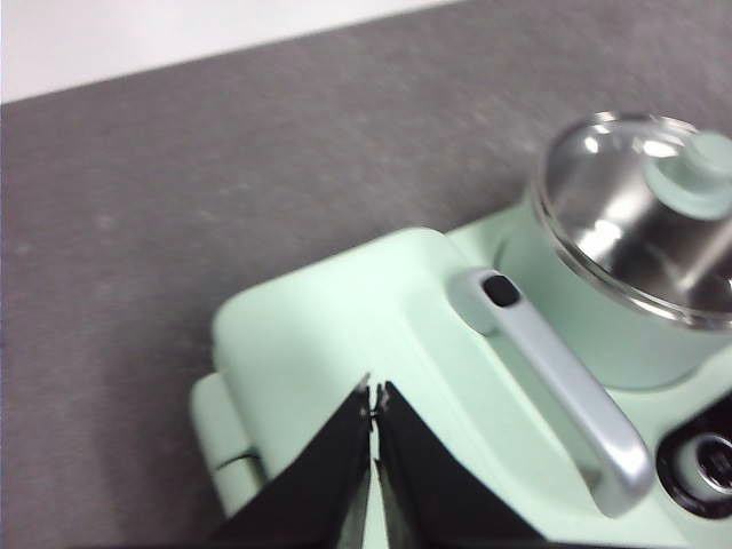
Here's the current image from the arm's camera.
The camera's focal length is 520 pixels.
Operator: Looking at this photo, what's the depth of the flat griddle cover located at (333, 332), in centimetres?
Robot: 30.0 cm
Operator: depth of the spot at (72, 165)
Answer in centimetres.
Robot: 48.1 cm
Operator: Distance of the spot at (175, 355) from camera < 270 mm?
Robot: no
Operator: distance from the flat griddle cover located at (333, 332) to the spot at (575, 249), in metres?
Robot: 0.140 m
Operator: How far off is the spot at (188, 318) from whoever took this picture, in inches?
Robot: 15.7 in
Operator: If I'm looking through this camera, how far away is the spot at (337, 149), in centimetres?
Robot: 52.1 cm
